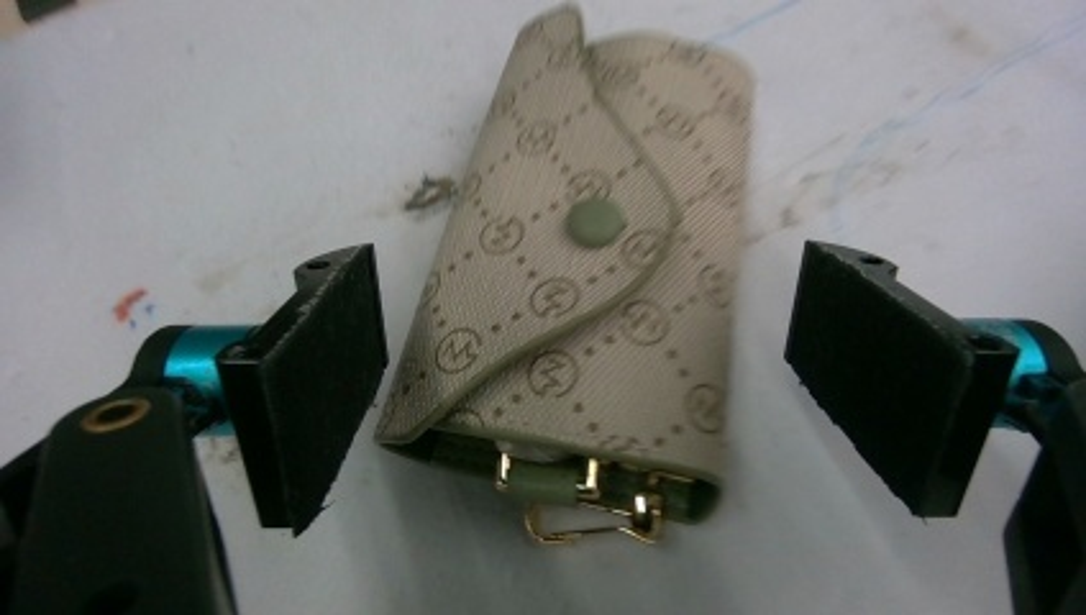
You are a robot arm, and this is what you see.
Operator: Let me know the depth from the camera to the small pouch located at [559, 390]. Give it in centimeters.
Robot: 9.0 cm
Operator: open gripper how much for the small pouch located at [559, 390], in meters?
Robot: 0.056 m
